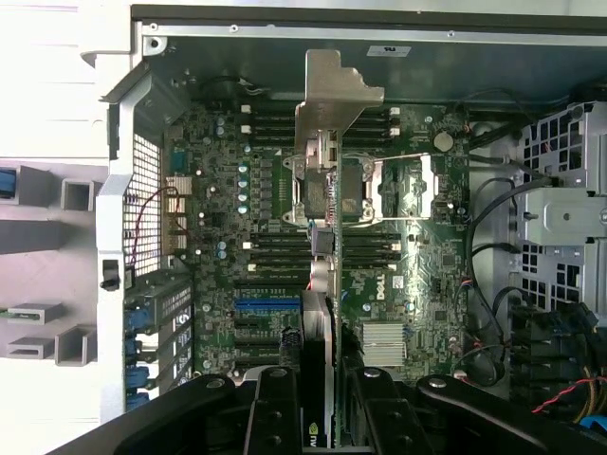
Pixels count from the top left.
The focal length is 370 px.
From where this photo was taken, how far away is point <308, 271>?
15.1 in
Which is nearer to the camera, would you say: point <409, 68> or point <195, 268>?
point <409, 68>
Which of point <48, 260> and point <559, 63> is at the greater distance from the camera?
point <48, 260>
Please tell me the depth of point <216, 341> as seen from the camera.
15.1 in
